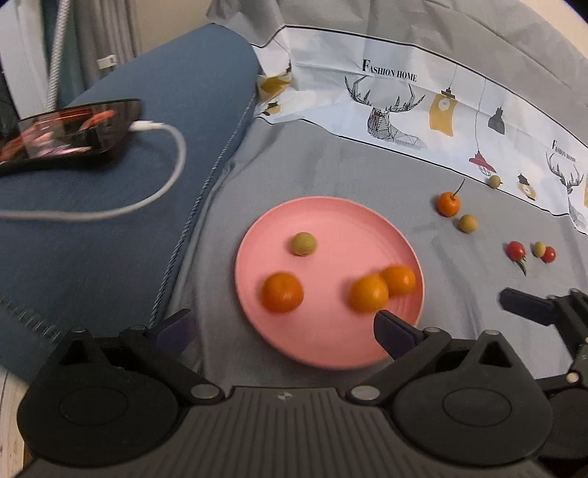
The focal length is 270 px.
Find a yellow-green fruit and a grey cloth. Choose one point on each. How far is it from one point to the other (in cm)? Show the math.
Yellow-green fruit: pixel (303, 244), depth ~ 29.7 cm
Grey cloth: pixel (284, 161), depth ~ 38.8 cm
Difference across the image ~ 12.3 cm
Depth difference = 38.8 - 29.7 = 9.1 cm
Straight-line distance = sqrt(difference across the image**2 + depth difference**2) = sqrt(12.3**2 + 9.1**2) = 15.3 cm
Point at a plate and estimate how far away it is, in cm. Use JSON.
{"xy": [323, 334], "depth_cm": 25.4}
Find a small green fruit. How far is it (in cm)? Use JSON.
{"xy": [495, 181], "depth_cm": 41.9}
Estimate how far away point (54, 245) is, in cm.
12.4
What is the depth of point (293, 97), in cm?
52.1
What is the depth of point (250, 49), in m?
0.41
